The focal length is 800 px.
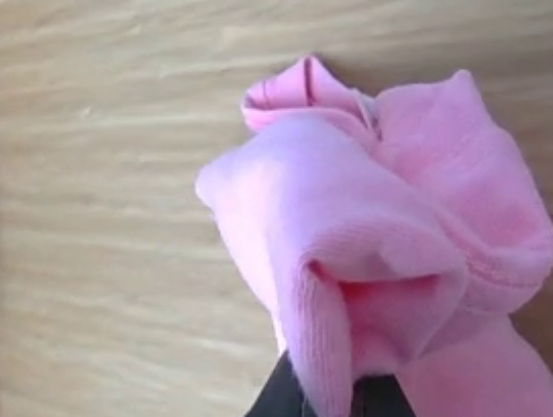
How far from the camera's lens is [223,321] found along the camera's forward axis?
37.3 centimetres

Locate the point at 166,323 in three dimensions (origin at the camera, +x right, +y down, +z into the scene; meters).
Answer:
(-0.054, 0.058, 0.403)

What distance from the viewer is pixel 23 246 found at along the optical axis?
493 millimetres

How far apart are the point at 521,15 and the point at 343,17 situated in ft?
0.245

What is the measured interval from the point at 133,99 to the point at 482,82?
0.194m

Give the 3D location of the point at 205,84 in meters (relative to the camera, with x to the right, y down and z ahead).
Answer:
(-0.031, -0.055, 0.367)

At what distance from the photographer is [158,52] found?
0.387 metres

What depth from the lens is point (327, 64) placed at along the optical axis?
0.316 metres

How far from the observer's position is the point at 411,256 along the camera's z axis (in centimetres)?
12.2

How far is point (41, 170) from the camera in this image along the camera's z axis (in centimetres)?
46.9

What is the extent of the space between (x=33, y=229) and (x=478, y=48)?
1.004 feet

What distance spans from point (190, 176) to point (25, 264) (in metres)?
0.167

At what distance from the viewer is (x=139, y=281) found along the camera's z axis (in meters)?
0.415

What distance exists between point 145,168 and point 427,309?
0.292 meters

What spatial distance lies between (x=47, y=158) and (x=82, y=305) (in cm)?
8.4

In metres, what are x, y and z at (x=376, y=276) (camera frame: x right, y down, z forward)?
(0.015, 0.010, 0.121)

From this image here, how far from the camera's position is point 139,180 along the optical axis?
0.406 metres

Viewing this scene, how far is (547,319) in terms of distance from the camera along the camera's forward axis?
259mm
